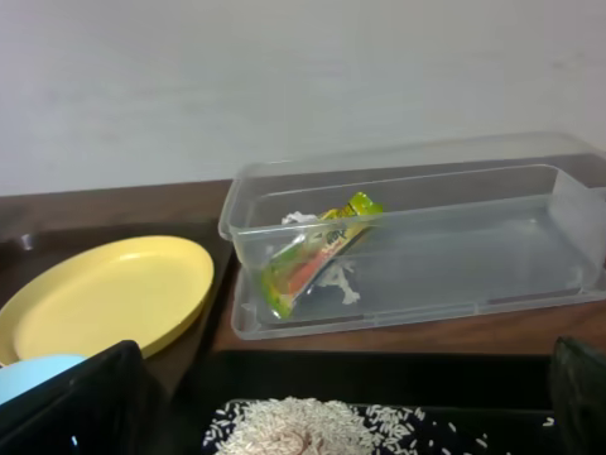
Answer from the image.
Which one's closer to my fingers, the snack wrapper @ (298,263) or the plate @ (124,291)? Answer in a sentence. The hand is nearer to either the snack wrapper @ (298,263) or the plate @ (124,291), and that one is the snack wrapper.
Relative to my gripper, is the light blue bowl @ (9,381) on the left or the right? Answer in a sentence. Measured against the claw, the light blue bowl @ (9,381) lies left.
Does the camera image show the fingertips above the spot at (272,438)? Yes.
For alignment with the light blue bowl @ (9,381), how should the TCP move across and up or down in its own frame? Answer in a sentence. To center the light blue bowl @ (9,381) on the tool axis, the gripper moves 0.211 metres to the left and 0.127 metres down.
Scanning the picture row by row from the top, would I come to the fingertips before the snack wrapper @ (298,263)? No.
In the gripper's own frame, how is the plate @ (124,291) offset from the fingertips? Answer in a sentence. In the end effector's own frame, reaching the plate @ (124,291) takes a move of 0.211 metres to the left, 0.153 metres down and 0.263 metres forward.
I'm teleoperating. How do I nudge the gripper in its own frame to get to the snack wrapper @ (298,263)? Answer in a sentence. In the end effector's own frame, reaching the snack wrapper @ (298,263) takes a move of 0.034 metres to the left, 0.095 metres down and 0.219 metres forward.
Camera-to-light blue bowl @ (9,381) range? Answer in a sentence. The depth of the light blue bowl @ (9,381) is 0.259 metres.
